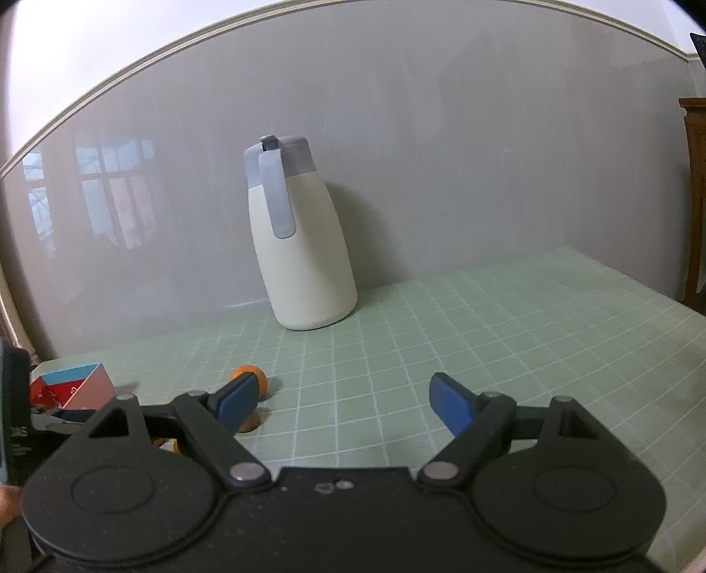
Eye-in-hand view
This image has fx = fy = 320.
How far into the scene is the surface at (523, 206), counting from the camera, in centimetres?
50.9 centimeters
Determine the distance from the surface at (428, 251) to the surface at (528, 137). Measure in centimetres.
29.0 centimeters
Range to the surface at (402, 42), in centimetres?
41.4 centimeters
